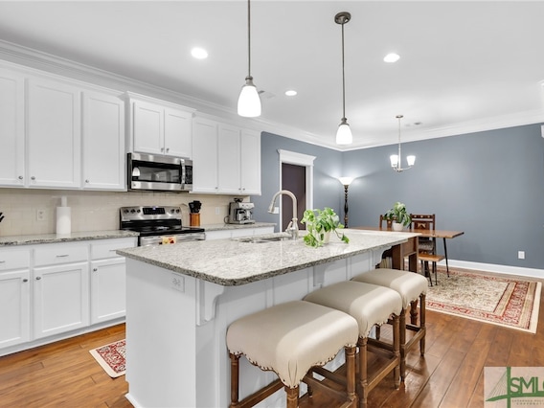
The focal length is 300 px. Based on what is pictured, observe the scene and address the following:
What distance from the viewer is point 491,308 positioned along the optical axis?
10.6 feet

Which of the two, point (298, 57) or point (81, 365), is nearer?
point (81, 365)

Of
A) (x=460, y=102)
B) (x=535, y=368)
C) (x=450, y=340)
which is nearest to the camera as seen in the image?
(x=535, y=368)

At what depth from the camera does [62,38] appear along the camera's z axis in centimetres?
258

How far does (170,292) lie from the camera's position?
1453mm

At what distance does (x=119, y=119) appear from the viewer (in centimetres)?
317

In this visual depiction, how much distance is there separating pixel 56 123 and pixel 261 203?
3.04 meters

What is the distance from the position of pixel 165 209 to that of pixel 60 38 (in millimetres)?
1969

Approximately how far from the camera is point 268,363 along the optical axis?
3.88 ft

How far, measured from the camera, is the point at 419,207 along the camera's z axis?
5.79m

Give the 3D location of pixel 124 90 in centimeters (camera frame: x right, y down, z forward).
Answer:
(-168, -129, 343)

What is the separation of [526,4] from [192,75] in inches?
116

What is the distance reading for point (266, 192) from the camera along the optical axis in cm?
517

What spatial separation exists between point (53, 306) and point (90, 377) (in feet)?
2.69

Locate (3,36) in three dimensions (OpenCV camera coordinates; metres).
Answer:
(-2.26, -1.41, 2.56)

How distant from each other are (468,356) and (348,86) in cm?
295

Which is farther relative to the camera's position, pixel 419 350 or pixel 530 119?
pixel 530 119

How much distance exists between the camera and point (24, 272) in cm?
238

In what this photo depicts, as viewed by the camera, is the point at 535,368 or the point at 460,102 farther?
the point at 460,102

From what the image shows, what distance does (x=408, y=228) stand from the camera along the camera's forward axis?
478 cm

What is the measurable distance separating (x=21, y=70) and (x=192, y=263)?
2580 millimetres

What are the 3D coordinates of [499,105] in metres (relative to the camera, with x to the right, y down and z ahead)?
(3.24, -1.40, 4.23)

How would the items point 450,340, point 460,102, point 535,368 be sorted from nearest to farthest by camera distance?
point 535,368, point 450,340, point 460,102
